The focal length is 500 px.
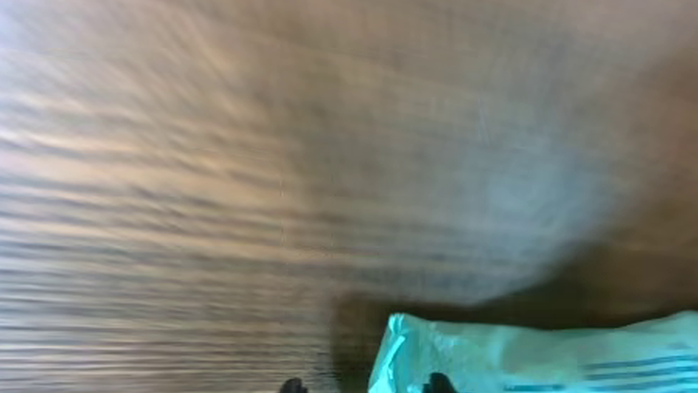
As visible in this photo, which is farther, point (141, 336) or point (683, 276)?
point (683, 276)

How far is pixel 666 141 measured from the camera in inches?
4.92

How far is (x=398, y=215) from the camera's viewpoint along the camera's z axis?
0.355 feet

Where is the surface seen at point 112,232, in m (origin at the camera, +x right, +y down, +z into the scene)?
(-0.043, 0.007, 0.093)

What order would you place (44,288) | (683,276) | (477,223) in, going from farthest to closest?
1. (683,276)
2. (477,223)
3. (44,288)

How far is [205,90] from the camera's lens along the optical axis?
3.63 inches

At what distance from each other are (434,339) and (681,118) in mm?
86

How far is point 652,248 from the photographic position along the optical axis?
0.434 ft

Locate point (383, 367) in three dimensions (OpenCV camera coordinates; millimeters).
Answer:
(7, 37, 105)

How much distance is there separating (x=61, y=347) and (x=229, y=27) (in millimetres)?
66

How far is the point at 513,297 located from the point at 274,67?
78 millimetres

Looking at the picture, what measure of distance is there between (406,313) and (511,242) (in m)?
0.031

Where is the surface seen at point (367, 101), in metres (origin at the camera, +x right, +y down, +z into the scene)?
(0.004, -0.019, 0.101)

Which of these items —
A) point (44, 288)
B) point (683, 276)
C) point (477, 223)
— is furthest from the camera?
point (683, 276)

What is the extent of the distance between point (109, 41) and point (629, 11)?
108 mm

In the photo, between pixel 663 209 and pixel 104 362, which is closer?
pixel 104 362

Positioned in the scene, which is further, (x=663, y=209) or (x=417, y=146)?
(x=663, y=209)

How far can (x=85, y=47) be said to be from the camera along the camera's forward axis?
0.086 m

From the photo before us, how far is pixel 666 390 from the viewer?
0.113 metres

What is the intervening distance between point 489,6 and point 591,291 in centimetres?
7.8

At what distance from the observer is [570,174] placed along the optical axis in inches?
4.67

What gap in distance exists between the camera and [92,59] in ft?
0.283

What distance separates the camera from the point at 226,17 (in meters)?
0.091
